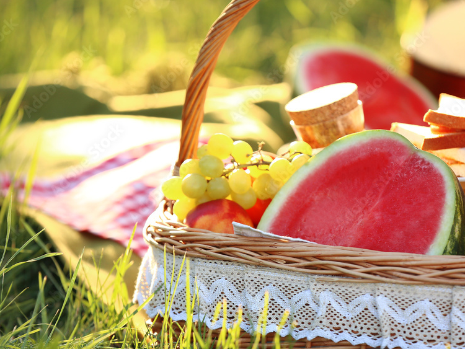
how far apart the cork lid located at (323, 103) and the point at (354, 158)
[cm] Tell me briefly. Approximately 10.4 cm.
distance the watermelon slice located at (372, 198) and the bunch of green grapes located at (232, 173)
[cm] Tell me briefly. About 14.8 cm, straight-line.
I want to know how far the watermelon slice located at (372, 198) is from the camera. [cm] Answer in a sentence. It's 75.0 cm away.
